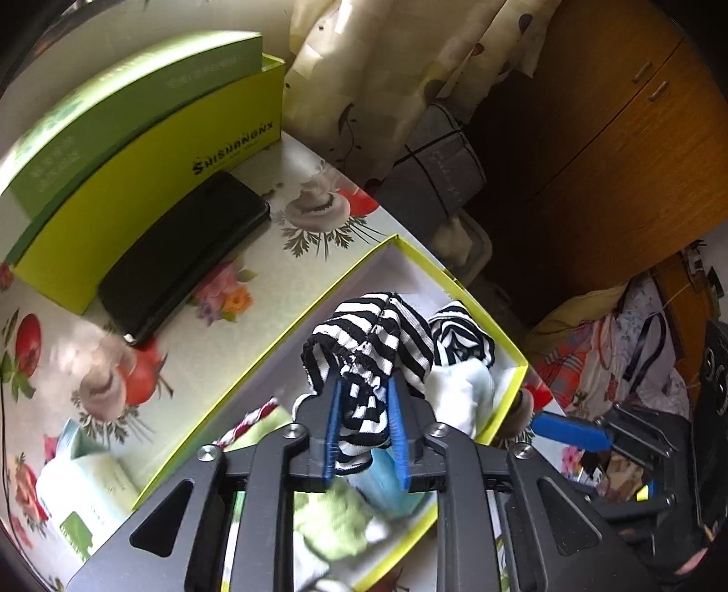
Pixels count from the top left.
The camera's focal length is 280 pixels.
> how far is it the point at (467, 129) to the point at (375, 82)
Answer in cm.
about 53.1 centimetres
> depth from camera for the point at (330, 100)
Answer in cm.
about 23.2 centimetres
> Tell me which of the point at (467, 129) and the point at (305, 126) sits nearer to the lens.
the point at (305, 126)
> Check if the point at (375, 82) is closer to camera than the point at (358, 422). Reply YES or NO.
NO
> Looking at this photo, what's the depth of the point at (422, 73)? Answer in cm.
about 23.3 centimetres
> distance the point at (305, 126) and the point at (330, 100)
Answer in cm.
about 4.4 centimetres
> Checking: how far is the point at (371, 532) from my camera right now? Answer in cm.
about 12.3 centimetres
